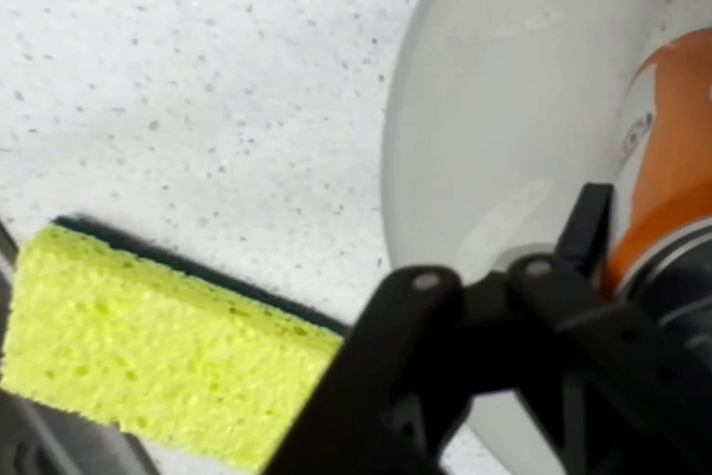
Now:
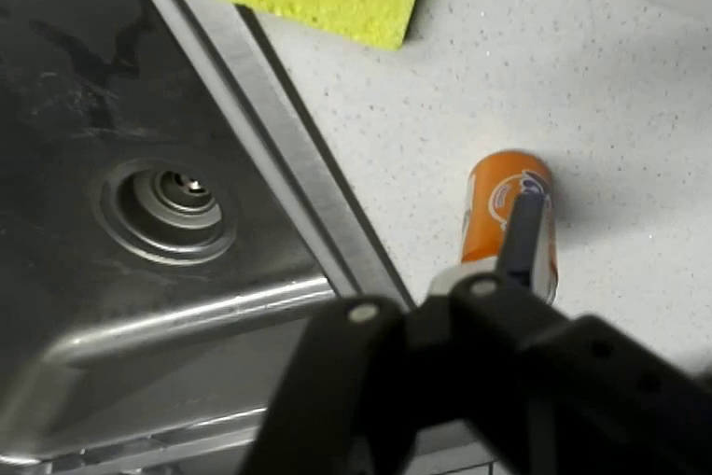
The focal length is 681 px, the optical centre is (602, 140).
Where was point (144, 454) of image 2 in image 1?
out of view
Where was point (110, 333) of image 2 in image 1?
out of view
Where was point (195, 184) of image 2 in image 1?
hidden
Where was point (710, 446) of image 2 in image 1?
on the gripper
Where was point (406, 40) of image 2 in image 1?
hidden
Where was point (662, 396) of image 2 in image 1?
on the gripper
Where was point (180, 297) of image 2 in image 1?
out of view
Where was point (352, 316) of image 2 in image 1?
on the gripper
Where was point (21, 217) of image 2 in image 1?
out of view
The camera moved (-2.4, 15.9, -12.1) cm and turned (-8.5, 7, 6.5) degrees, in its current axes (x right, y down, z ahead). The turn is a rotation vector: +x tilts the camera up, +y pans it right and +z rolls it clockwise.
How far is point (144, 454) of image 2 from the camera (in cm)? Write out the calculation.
In image 1: out of view, so can't triangulate
Depth ≈ 58.1 cm
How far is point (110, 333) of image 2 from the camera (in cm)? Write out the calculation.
In image 1: out of view, so can't triangulate
Depth ≈ 64.9 cm
